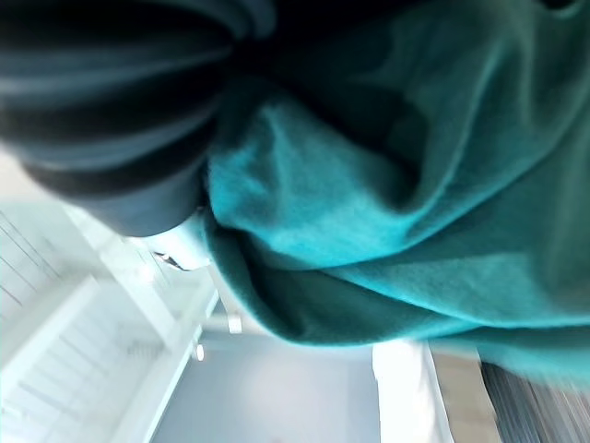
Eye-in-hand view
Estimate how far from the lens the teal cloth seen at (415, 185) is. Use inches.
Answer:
2.7 inches
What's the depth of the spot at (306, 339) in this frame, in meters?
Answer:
0.083 meters
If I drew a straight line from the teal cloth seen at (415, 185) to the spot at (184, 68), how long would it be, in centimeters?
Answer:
6.1 centimeters
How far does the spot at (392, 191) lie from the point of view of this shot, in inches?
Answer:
2.7 inches
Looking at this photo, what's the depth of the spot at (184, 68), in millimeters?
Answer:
63 millimeters
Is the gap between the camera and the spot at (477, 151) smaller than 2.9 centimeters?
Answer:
no
